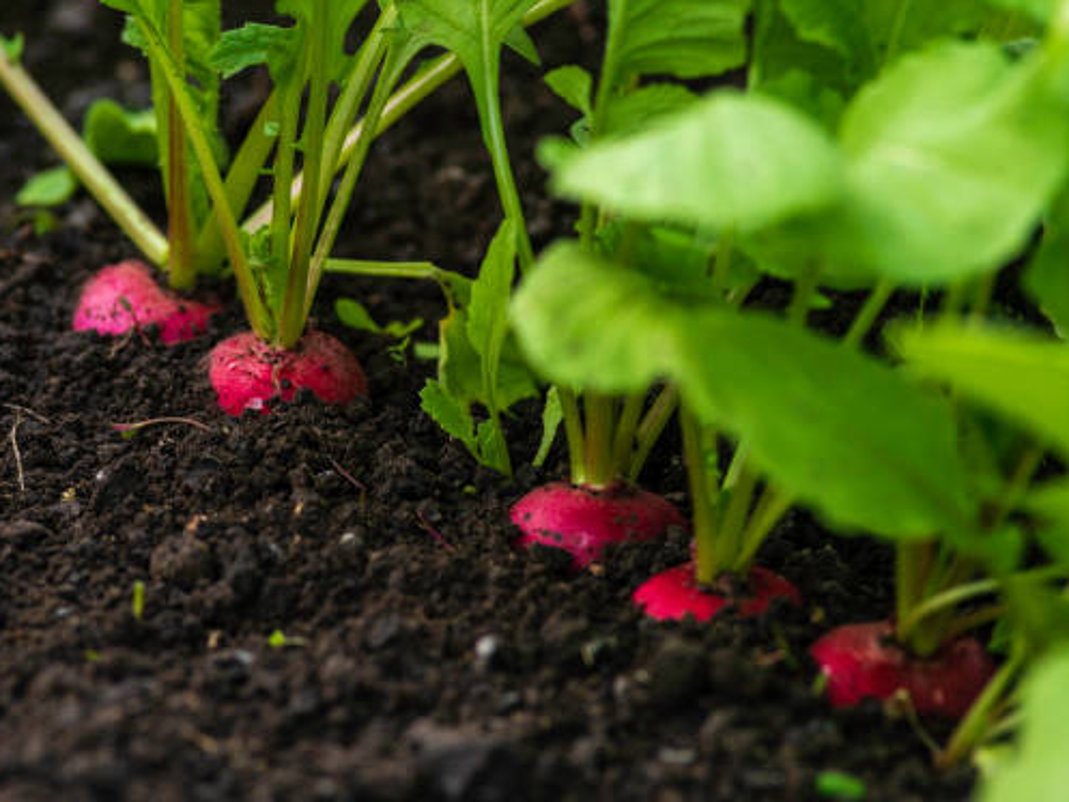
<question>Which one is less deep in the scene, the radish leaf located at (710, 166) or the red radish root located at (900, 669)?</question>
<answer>The radish leaf</answer>
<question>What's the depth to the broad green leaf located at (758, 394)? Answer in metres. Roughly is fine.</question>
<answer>0.29 metres</answer>
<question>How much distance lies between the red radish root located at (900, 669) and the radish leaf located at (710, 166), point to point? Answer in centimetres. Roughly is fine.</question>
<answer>12 centimetres</answer>
